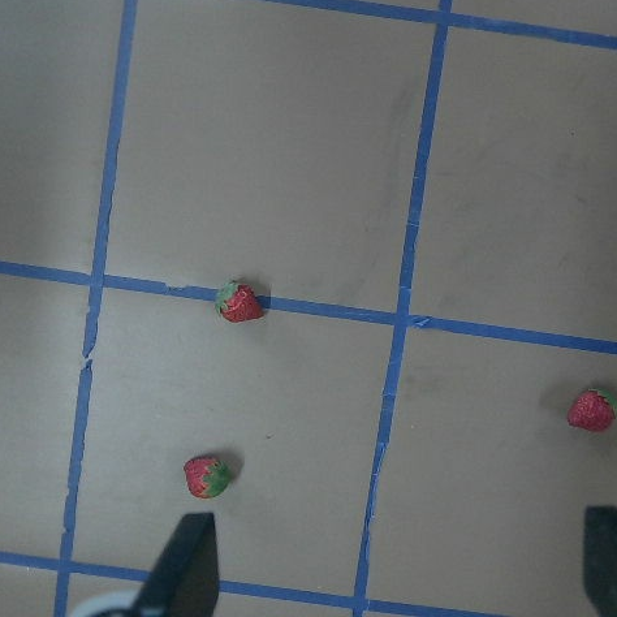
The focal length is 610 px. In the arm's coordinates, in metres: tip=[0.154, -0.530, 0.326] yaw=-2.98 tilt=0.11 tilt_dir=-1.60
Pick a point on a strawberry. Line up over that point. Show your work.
Strawberry: pixel (592, 411)
Going straight down, the gripper lands at: (363, 378)
Error right in the image ≈ 0.176 m
Error up in the image ≈ -0.028 m
Image right, in the arm's axes = (cos(yaw), sin(yaw)) = (cos(-2.98), sin(-2.98)) = (-0.987, -0.161)
Image up, in the arm's axes = (-sin(yaw), cos(yaw)) = (0.161, -0.987)
Move = error right · image right + error up · image up = 0.176 · (-0.987, -0.161) + (-0.028) · (0.161, -0.987) = (-0.178, -0.001) m
Target = tip + move = (0.154, -0.530) + (-0.178, -0.001) = (-0.024, -0.531) m
Length of the move = √((-0.178)² + (-0.001)²) = 0.178 m
Lined up to begin with (within 0.02 m)? 0.178 ≥ 0.02, so no
